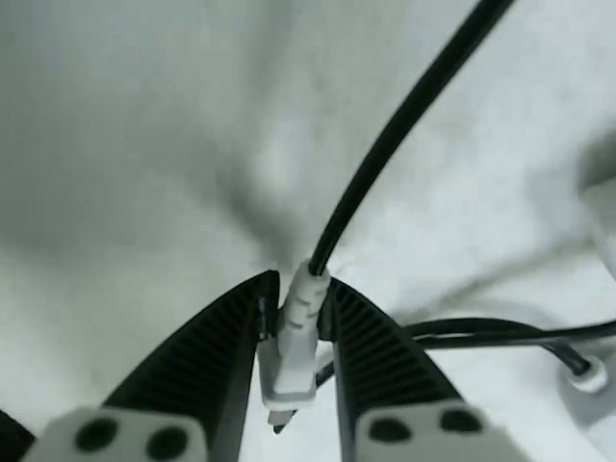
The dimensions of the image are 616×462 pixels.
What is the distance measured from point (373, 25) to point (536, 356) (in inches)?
4.74

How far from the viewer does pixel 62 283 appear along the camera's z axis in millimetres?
144

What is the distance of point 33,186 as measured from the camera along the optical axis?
0.419 ft

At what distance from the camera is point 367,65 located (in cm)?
10.8

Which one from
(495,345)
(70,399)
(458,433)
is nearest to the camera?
(458,433)

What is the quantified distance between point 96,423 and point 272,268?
7.2 centimetres

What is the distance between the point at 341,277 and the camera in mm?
138

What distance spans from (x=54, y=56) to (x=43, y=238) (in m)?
0.056

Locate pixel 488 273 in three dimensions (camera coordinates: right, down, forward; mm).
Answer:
(57, 15, 134)

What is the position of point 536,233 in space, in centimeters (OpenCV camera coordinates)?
(6.7, 0.2, 12.7)

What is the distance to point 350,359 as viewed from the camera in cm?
9.5

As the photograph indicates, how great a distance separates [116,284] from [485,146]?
0.392 feet

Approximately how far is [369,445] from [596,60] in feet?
0.331

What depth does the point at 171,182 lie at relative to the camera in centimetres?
12.5

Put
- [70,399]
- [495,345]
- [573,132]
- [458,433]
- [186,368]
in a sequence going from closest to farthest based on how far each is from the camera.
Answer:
[458,433], [186,368], [573,132], [495,345], [70,399]

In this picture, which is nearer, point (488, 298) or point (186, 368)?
point (186, 368)

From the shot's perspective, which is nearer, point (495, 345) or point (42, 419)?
point (495, 345)

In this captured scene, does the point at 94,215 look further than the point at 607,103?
Yes

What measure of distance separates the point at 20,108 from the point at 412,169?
0.349 ft

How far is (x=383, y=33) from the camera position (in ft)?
0.341

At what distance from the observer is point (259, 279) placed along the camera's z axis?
0.407 feet

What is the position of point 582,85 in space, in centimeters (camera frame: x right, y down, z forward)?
(6.8, -3.4, 10.7)

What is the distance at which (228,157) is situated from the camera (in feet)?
0.396
